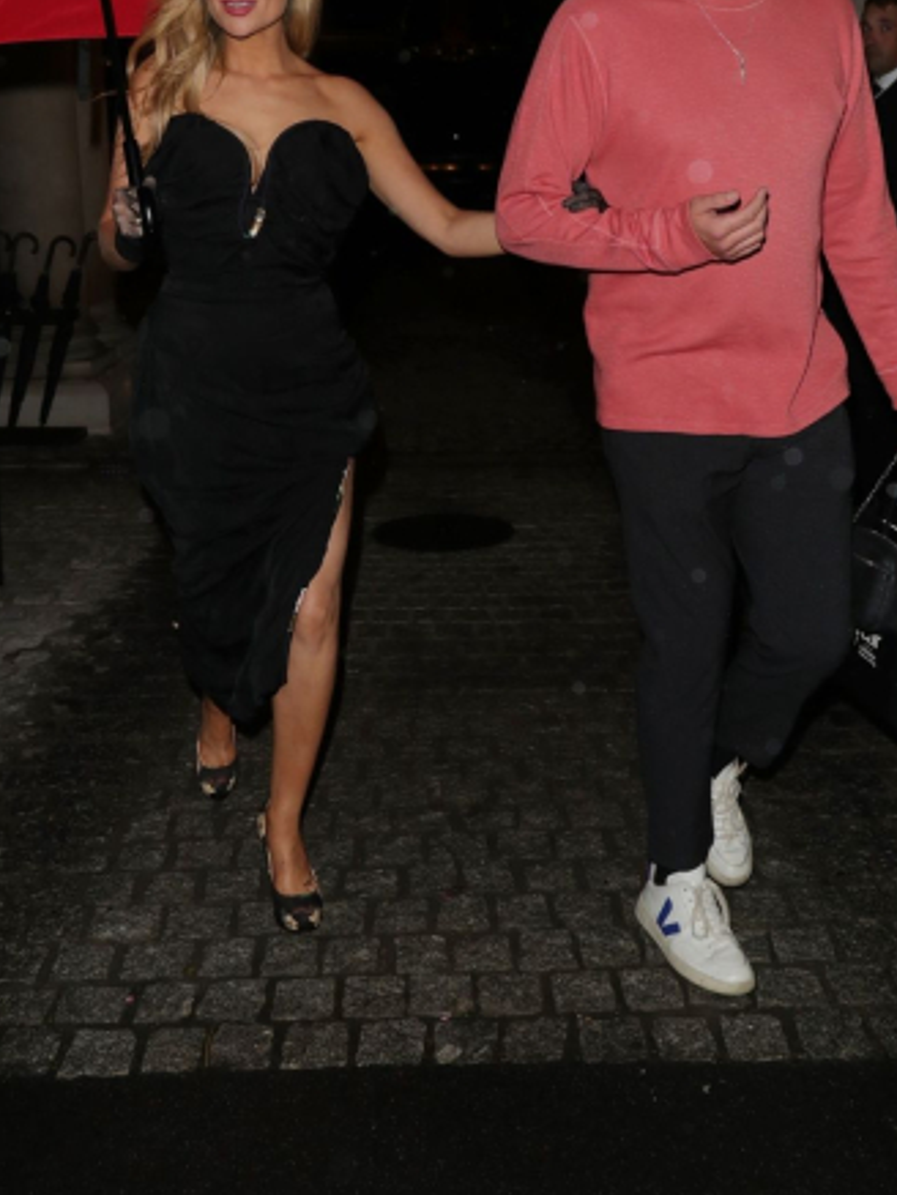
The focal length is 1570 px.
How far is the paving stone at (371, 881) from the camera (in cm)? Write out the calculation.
Endpoints: (339, 876), (409, 883)
Physical size ≈ 17.5 cm
Size in the image = √((409 − 339)² + (883 − 876)²) = 70 px
Distance from the camera = focal length × physical size ÷ size in the image = 1570 × 17.5 ÷ 70 = 392.5 cm
